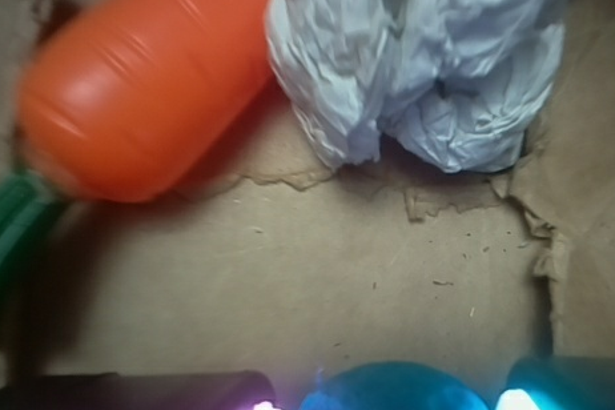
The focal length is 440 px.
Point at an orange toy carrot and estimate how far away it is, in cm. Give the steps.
Location: (133, 89)
Opposite edges: (56, 35), (176, 182)
Span in pixels = sqrt((176 - 56)**2 + (182 - 35)**2) = 190 px
Physical span ~ 2.9 cm
Distance = focal length * physical span / span in pixels = 440 * 2.9 / 190 = 6.7 cm
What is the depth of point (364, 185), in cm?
9.0
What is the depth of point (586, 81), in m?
0.090
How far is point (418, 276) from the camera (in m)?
0.090
